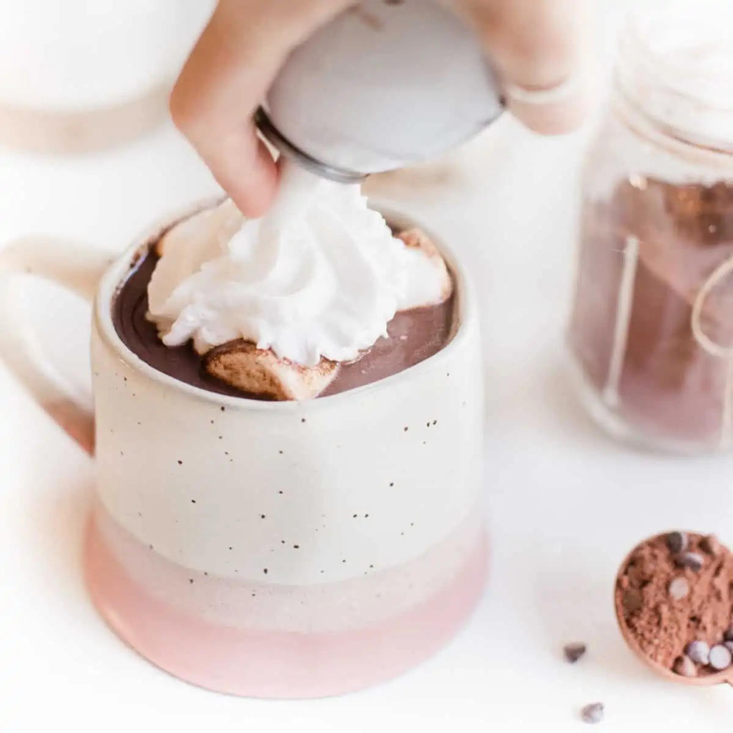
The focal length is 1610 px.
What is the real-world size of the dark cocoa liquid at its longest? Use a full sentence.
The estimated length of the dark cocoa liquid is 0.076 m.

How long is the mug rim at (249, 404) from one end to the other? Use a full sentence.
At its longest, the mug rim at (249, 404) measures roughly 0.090 m.

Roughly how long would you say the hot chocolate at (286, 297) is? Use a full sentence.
Based on the photo, the length of the hot chocolate at (286, 297) is estimated at 0.078 m.

